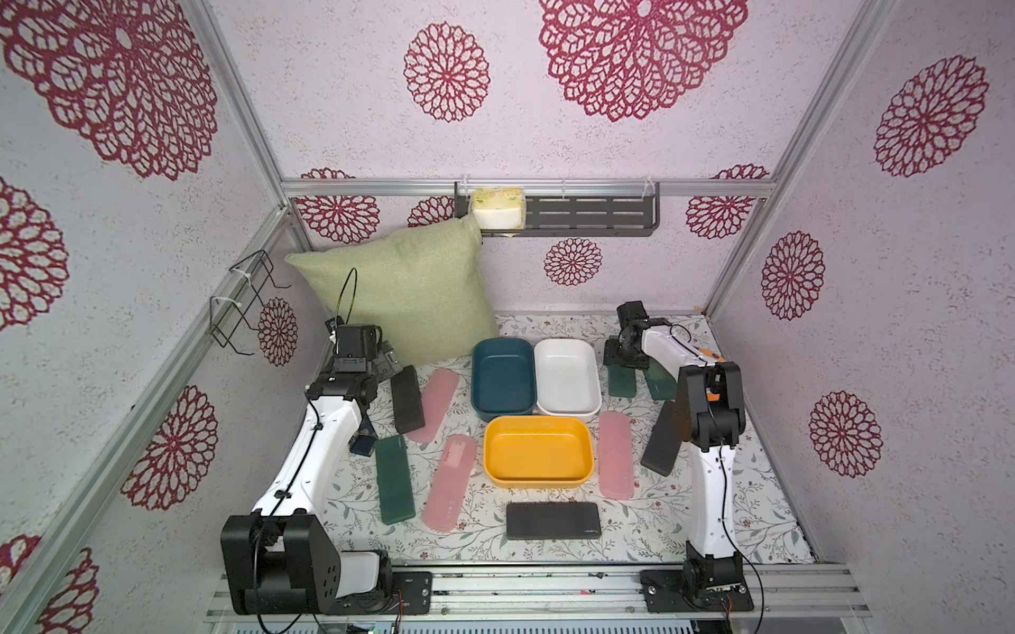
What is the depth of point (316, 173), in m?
0.934
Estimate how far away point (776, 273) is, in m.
0.992
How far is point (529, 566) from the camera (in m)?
0.797
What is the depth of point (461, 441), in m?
0.949
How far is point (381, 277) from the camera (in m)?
0.867
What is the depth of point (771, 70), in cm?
78.9
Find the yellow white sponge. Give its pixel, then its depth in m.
(498, 207), 0.917 m
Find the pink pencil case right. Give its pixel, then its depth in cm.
(616, 474), 90.8 cm
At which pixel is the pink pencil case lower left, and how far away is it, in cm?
(445, 495), 87.6 cm
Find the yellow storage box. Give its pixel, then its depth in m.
(520, 451), 0.947 m
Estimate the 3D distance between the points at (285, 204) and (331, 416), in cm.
69.0
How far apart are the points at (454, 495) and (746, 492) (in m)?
0.654
